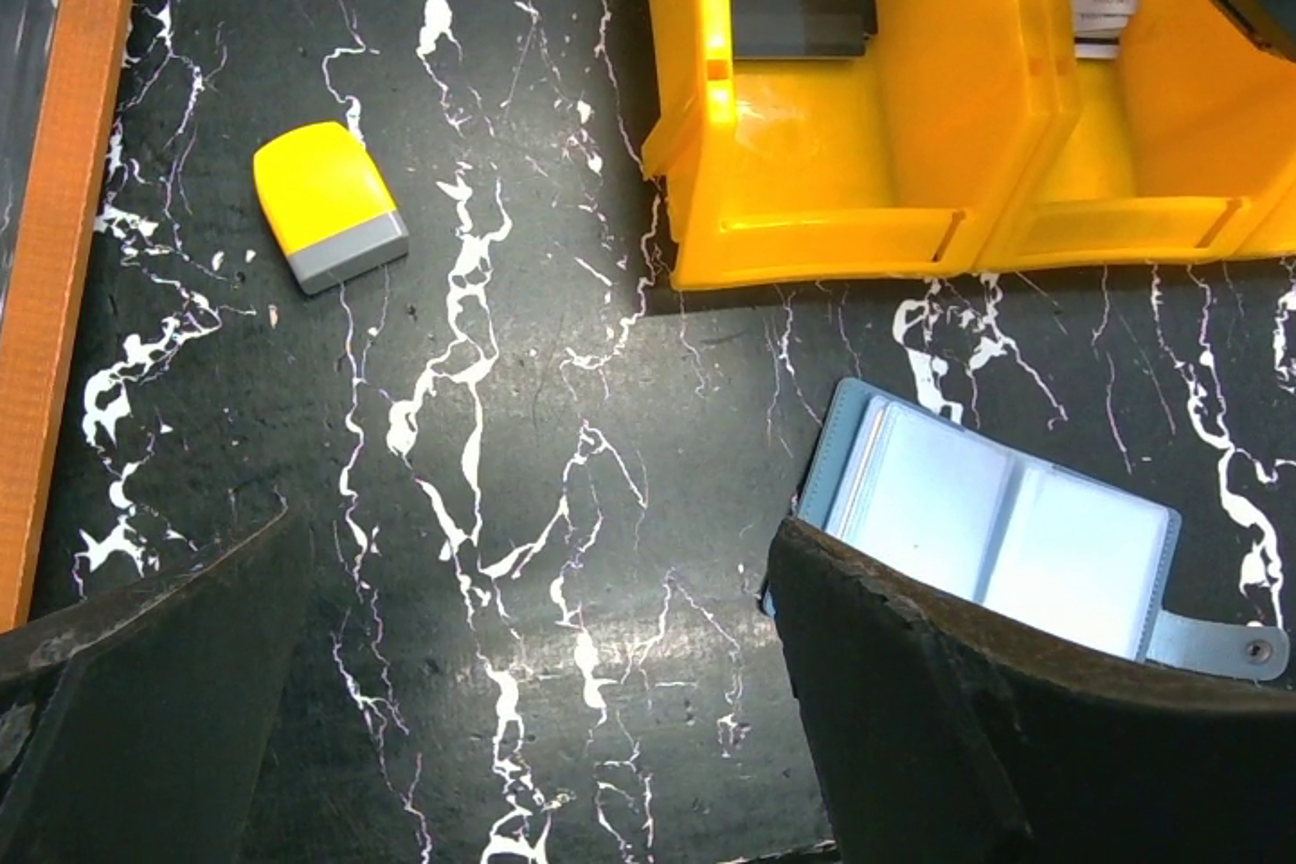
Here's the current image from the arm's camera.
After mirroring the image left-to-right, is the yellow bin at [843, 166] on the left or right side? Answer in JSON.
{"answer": "left"}

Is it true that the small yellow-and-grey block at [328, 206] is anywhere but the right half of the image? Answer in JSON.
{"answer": "yes"}

